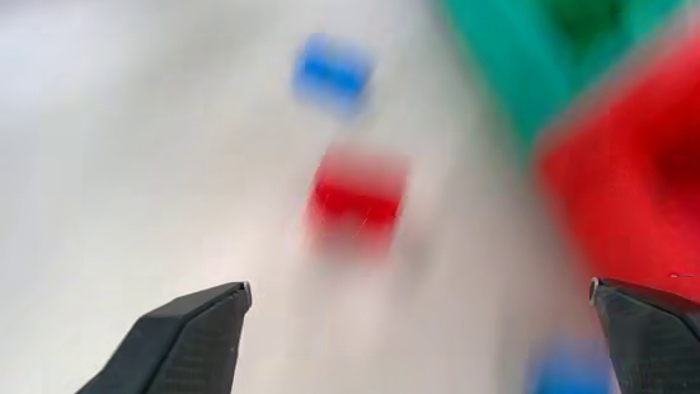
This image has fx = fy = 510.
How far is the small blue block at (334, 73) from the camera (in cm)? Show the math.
Real size ≈ 3.6 cm
Endpoints: (299, 59), (365, 86)
Apparent size = sqrt((365 - 299)^2 + (86 - 59)^2) = 71 px
Depth = focal length * real size / apparent size = 510 * 3.6 / 71 = 25.9 cm
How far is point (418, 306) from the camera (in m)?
0.188
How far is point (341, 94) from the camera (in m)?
0.240
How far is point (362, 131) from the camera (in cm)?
23.0
